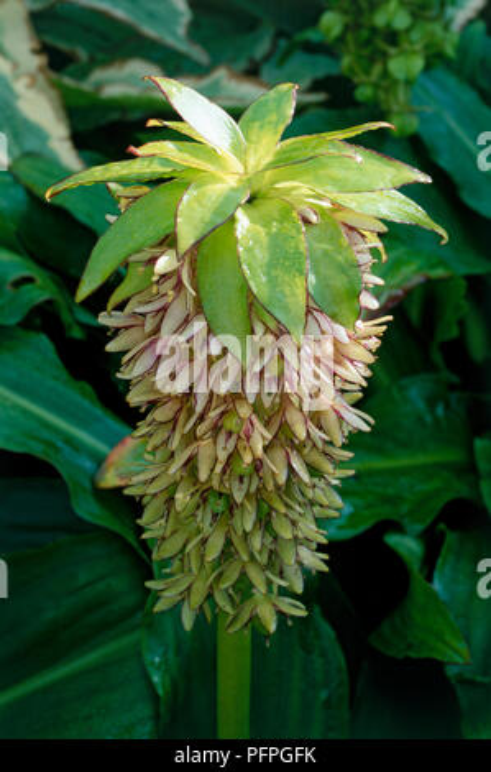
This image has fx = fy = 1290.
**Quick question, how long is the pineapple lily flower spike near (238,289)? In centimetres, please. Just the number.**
17.0

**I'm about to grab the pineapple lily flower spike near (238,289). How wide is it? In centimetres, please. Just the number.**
9.6

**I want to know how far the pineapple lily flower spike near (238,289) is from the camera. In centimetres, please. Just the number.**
38.9

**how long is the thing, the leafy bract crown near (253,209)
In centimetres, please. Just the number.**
12.1

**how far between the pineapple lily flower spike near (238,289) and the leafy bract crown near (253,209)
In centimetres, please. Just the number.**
2.7

